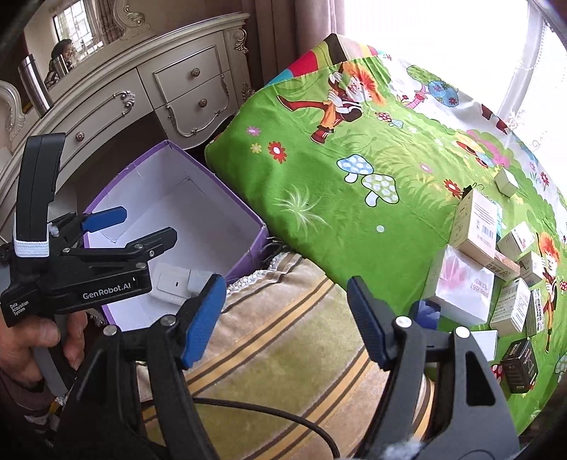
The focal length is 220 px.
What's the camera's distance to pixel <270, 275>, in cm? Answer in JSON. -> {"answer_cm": 21}
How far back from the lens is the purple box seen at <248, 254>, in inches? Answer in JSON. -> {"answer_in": 9}
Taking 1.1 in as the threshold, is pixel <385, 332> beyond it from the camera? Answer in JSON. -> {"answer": true}
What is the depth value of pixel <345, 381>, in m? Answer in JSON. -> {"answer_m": 0.11}
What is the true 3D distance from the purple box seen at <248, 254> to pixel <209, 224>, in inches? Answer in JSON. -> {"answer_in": 7}
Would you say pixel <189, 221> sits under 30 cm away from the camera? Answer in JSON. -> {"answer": false}
